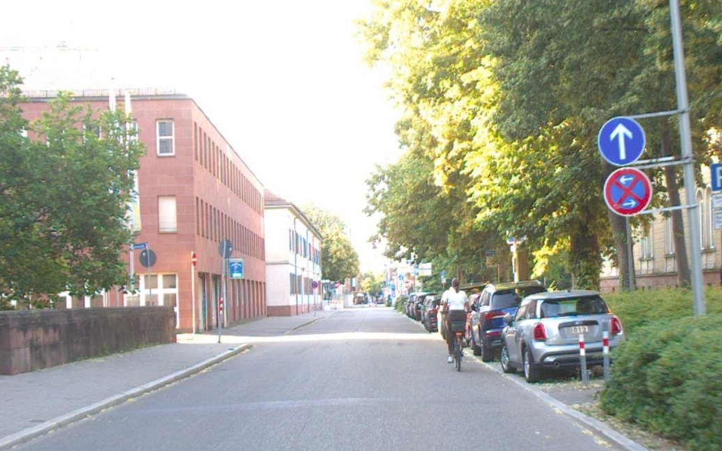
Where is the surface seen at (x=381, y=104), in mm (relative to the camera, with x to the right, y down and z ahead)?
(761, -4209, 41208)

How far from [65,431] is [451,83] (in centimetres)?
2196

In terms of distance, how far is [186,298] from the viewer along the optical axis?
46.2 metres

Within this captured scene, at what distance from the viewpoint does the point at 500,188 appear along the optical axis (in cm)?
3690

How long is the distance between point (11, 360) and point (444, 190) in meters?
28.3

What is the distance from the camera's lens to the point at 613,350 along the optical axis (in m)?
14.9

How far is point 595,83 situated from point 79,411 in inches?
549

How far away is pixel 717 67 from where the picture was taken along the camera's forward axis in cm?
1709

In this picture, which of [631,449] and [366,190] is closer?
[631,449]

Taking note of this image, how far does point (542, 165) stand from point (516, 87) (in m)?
12.5

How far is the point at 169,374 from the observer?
74.6ft

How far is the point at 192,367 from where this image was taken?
25.5 metres

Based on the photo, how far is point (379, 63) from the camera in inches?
1601

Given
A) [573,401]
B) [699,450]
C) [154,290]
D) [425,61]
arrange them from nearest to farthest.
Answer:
[699,450], [573,401], [425,61], [154,290]

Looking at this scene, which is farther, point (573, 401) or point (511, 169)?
point (511, 169)

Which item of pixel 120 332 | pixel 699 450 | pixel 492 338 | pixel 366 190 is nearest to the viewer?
pixel 699 450

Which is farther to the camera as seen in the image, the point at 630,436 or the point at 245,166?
the point at 245,166

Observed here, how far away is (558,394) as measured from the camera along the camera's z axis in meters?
16.3

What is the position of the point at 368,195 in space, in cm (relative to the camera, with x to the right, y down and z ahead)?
(48, -167, 6649)

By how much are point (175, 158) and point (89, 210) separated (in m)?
20.4

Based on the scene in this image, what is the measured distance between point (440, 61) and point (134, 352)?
12.3 metres

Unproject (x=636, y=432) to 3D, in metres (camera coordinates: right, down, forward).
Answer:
(2.89, 2.06, 11.51)

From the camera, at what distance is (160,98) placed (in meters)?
47.0
